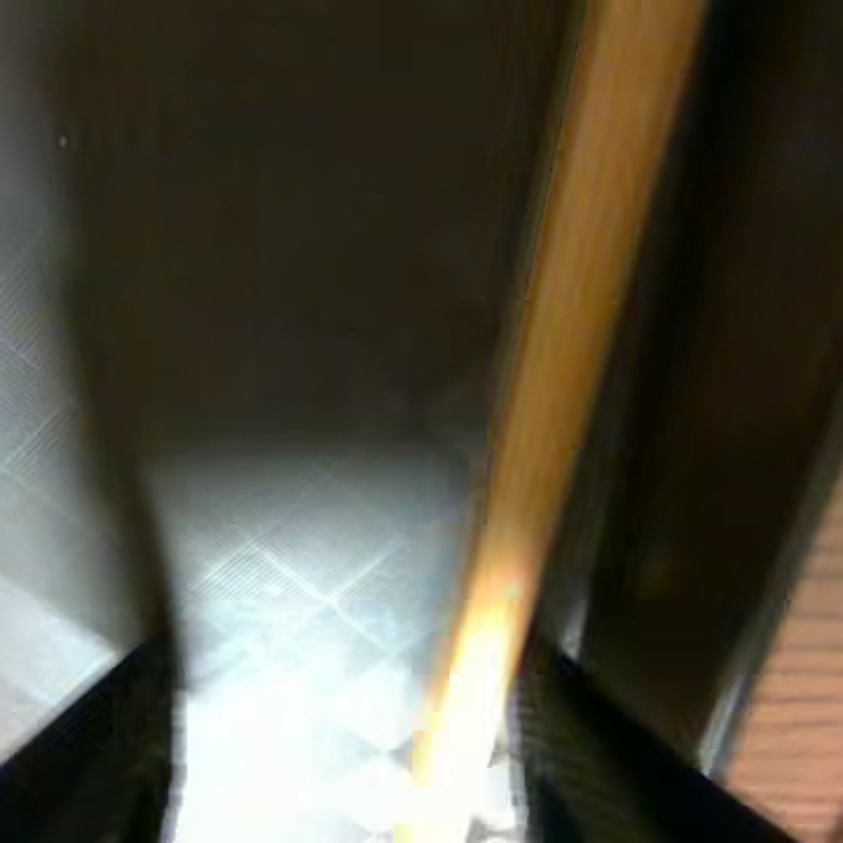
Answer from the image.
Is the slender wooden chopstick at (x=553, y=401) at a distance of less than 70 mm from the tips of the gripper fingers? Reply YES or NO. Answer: YES.
